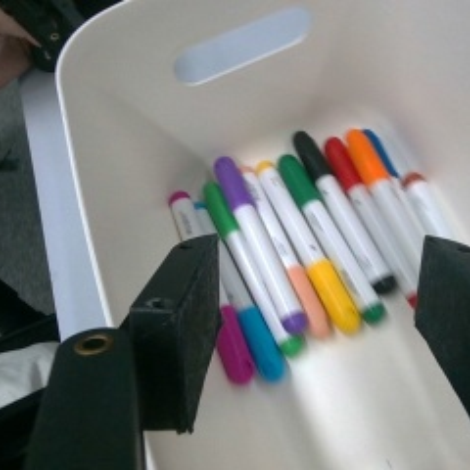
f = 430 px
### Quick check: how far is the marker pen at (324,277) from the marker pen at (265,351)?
Best guess: 5.7 centimetres.

